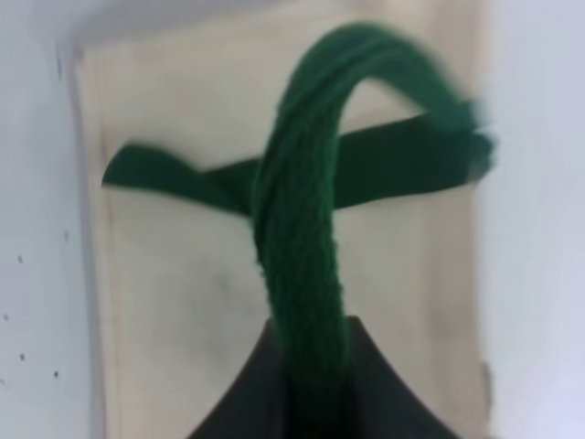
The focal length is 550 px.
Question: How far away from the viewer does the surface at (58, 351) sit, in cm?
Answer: Depth: 35.7 cm.

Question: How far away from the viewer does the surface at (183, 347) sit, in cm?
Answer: Depth: 35.3 cm.

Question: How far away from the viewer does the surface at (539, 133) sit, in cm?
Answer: Depth: 35.0 cm.

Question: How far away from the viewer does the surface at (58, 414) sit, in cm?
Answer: Depth: 35.8 cm.

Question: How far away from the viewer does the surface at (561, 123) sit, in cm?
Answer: Depth: 35.1 cm.

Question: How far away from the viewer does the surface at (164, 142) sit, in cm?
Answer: Depth: 35.5 cm.

